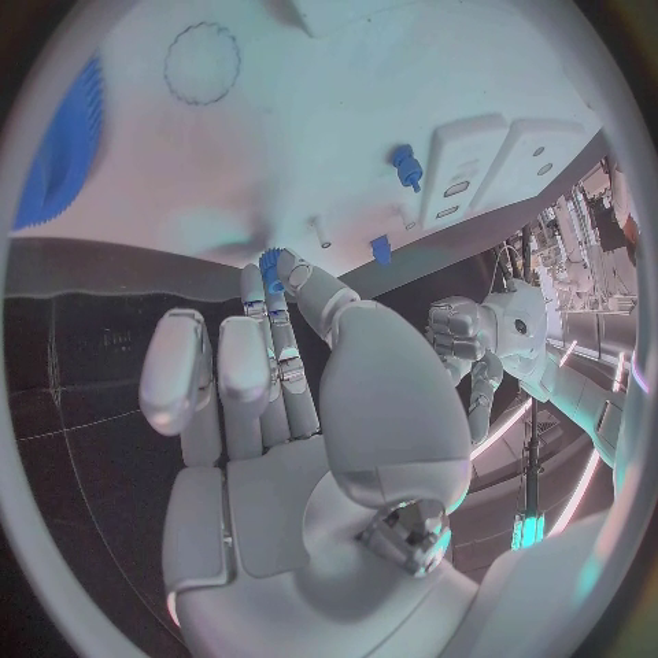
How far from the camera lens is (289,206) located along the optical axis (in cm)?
10.4

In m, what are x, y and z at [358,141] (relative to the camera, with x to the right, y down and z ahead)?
(0.017, -0.074, 0.073)

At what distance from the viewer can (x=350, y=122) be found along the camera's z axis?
62 millimetres

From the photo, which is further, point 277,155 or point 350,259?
point 350,259

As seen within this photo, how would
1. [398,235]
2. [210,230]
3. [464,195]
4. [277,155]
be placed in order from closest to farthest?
[277,155]
[210,230]
[464,195]
[398,235]

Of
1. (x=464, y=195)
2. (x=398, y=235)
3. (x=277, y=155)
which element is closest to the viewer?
(x=277, y=155)

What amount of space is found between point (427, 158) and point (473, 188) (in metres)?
0.071

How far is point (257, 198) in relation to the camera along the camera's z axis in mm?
88

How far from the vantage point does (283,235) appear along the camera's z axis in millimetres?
132

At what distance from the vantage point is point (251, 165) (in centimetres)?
6.8

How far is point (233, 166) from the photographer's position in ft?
0.211

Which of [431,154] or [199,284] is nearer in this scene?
[431,154]

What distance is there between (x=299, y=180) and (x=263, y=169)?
2.2 cm

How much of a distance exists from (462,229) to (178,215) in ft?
1.119

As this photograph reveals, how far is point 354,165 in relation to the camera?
88 millimetres

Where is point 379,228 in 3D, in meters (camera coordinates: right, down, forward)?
(0.055, -0.080, 0.169)

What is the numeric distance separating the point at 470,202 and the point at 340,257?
159 mm

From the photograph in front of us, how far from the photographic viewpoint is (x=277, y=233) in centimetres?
12.7

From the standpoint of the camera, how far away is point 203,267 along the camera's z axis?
127 millimetres

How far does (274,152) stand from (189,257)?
8.6cm

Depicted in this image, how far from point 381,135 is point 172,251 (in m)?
0.135

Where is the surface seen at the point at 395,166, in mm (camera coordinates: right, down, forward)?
(42, -76, 88)

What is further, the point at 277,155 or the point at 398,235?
the point at 398,235
